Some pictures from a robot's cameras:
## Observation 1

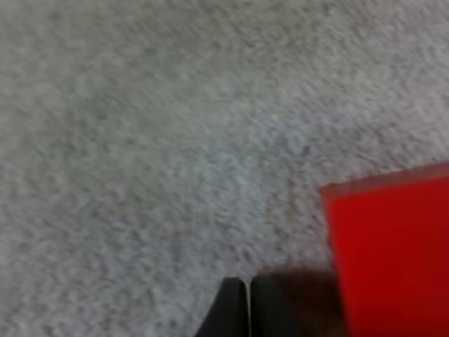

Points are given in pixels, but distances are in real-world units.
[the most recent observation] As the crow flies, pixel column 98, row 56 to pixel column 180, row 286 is three inches.
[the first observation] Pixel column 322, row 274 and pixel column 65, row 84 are four inches apart.
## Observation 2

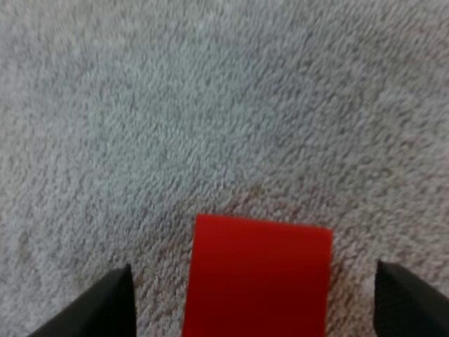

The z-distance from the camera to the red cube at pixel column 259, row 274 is five inches.
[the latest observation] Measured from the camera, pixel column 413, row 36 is seven inches away.
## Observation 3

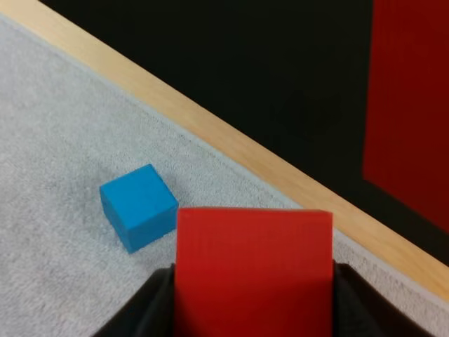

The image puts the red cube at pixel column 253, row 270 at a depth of four inches.
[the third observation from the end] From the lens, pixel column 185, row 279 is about five inches away.
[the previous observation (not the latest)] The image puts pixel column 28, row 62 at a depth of seven inches.
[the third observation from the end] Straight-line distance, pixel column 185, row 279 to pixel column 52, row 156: two inches.
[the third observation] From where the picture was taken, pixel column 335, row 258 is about thirteen inches away.
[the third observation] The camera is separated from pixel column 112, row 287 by twelve inches.
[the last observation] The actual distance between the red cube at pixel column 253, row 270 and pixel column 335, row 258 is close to ten inches.
